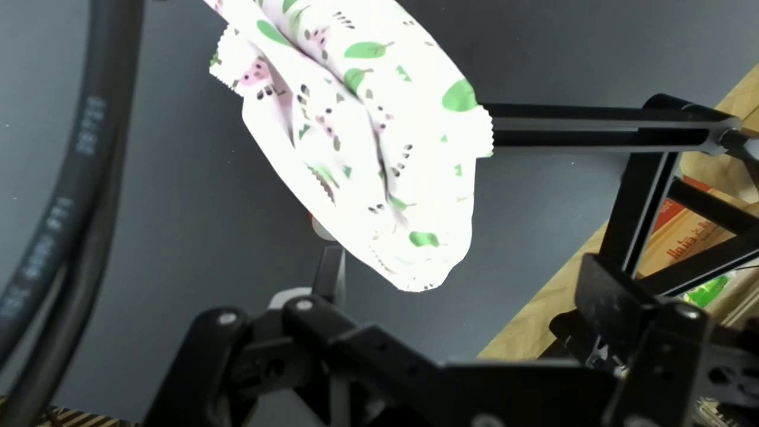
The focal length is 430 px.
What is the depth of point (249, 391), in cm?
11.1
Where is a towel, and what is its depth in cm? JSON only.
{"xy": [367, 120], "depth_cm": 17.5}
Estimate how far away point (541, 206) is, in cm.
56.2
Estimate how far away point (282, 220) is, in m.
0.447
